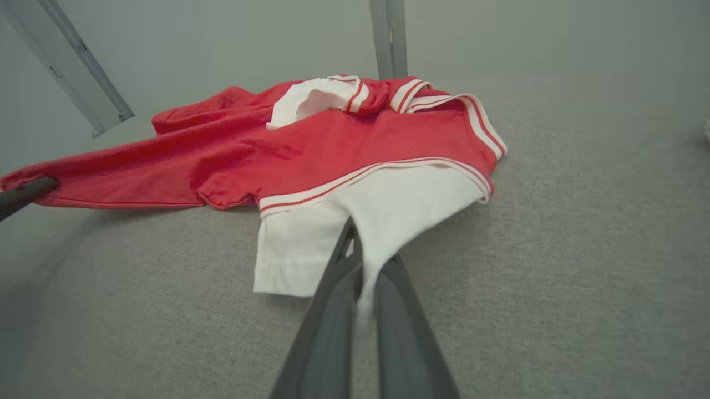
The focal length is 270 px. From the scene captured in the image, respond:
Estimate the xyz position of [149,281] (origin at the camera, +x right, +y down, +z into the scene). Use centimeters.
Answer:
(-15.3, 6.2, 20.1)

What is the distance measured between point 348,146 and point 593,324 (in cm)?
20.5

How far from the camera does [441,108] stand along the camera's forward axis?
0.272 metres

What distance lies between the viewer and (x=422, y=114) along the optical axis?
0.271 meters

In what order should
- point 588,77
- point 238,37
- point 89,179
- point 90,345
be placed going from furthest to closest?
1. point 238,37
2. point 588,77
3. point 89,179
4. point 90,345

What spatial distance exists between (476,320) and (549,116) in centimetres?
21.7

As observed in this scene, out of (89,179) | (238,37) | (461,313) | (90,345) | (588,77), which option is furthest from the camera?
(238,37)

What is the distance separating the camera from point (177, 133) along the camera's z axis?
0.280 metres

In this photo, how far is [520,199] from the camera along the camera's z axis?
7.30 inches

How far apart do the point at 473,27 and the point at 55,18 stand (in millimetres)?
1220

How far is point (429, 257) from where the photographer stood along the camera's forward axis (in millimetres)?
168

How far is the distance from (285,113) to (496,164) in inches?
8.69

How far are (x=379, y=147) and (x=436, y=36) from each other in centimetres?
52.8

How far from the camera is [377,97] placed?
0.286 m

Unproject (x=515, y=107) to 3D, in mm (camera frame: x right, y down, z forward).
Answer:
(166, -93, 277)

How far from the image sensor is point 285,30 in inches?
27.07

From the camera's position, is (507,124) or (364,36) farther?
(364,36)

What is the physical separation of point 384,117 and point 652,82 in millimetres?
302

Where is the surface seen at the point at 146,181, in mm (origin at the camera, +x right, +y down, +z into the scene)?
(-189, -15, 245)

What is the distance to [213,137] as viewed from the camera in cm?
29.5

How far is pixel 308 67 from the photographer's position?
73.7 centimetres

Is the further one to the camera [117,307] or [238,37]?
[238,37]

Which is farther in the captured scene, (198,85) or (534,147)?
(198,85)
